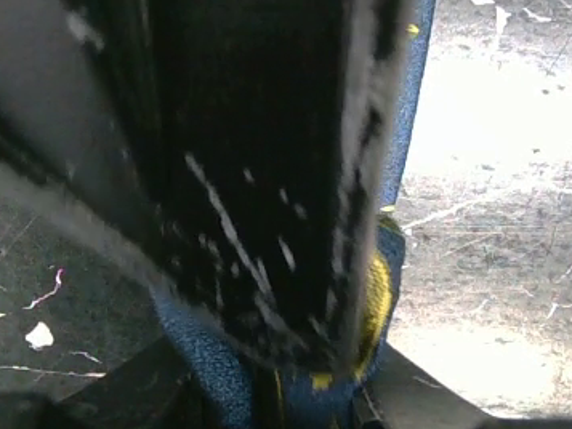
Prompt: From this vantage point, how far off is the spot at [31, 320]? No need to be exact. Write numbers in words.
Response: one hundred fifty-four millimetres

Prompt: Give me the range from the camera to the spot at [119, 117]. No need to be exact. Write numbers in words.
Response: sixty-three millimetres

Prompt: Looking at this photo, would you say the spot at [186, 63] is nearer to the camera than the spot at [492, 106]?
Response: yes

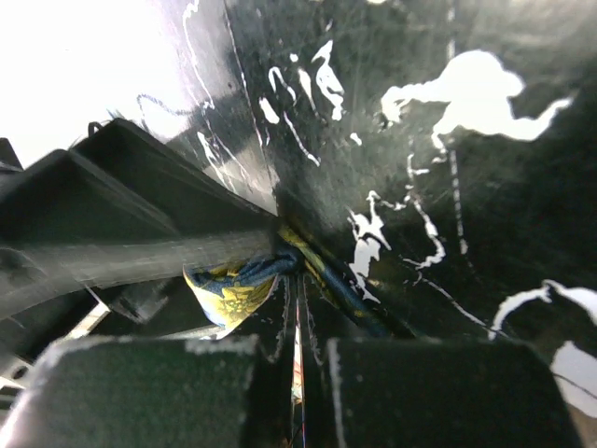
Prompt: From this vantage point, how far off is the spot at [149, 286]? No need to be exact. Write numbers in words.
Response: one hundred seventy-seven millimetres

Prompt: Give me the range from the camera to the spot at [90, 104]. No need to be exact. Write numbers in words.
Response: six hundred ninety-five millimetres

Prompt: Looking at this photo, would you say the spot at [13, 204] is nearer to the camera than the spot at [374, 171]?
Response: no

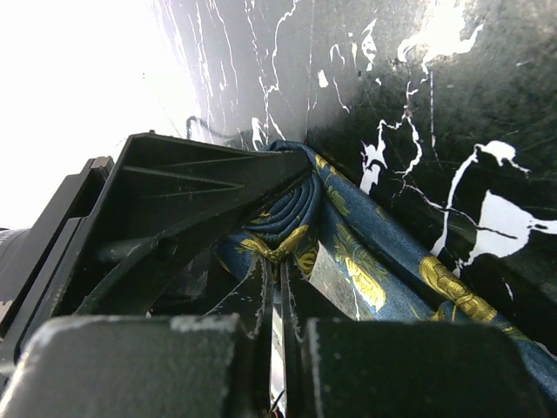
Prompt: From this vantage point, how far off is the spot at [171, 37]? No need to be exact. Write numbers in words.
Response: three hundred twenty-seven millimetres

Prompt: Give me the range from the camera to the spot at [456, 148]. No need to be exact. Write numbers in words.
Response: eighty-seven millimetres

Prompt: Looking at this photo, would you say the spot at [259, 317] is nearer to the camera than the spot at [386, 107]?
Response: yes

